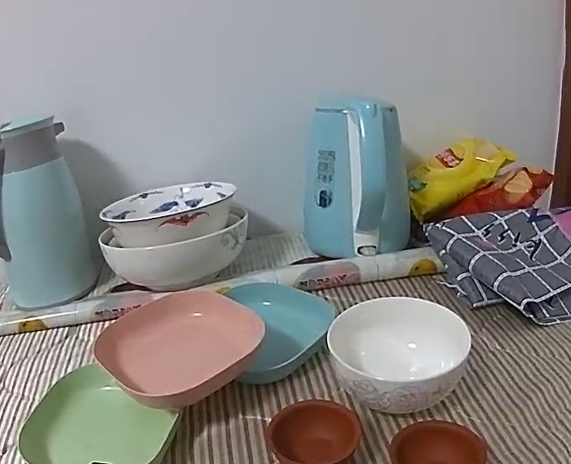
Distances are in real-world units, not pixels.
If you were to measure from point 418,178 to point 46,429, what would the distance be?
0.579 meters

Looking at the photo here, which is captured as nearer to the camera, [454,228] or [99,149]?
[454,228]

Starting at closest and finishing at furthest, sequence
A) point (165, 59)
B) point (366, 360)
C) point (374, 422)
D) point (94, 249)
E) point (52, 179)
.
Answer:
point (374, 422), point (366, 360), point (52, 179), point (165, 59), point (94, 249)

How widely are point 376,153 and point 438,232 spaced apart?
0.425 feet

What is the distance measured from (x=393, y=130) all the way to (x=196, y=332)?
0.339m

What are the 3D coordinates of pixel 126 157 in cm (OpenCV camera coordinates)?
(-22.9, -11.3, 69.9)

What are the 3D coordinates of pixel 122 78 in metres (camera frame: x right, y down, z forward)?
(-0.229, -0.221, 0.659)

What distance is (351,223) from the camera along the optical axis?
24.60 inches

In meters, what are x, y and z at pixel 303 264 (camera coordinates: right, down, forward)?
(0.023, 0.040, 0.618)

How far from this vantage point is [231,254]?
0.605 metres

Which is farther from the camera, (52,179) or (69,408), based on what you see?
(52,179)

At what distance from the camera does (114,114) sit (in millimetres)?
676

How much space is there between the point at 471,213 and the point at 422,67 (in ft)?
0.790

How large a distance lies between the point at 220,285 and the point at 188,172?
217 mm

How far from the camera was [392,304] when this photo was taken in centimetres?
46.1

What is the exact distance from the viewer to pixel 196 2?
640 mm

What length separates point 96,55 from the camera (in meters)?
0.640

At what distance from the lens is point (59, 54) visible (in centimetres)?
62.6

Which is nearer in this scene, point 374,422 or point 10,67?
point 374,422

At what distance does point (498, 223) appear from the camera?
23.62 inches

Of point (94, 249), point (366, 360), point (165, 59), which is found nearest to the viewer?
point (366, 360)

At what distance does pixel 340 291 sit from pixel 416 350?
167 millimetres

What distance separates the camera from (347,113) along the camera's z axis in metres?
0.602
